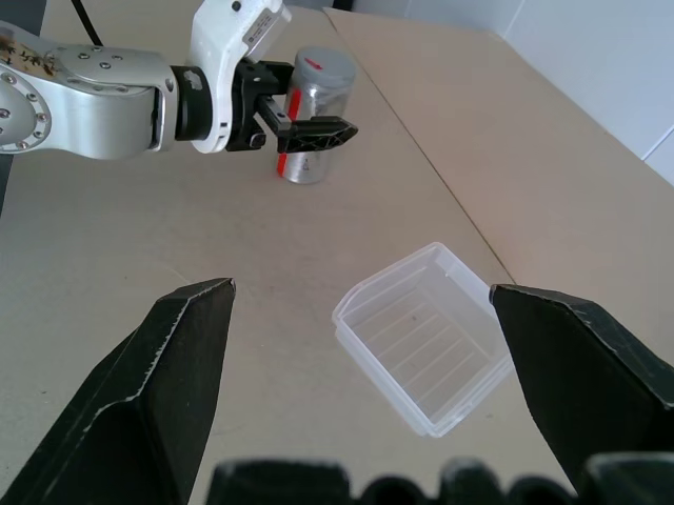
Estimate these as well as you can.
- I'm checking: the spot at pixel [650, 127] further than 100 cm from the camera?
- no
- i need the depth for the spot at pixel [122, 365]
(in centimetres)
- 6.2 cm
- Quick one: depth of the spot at pixel [339, 256]? (in centimetres)
- 35.0 cm
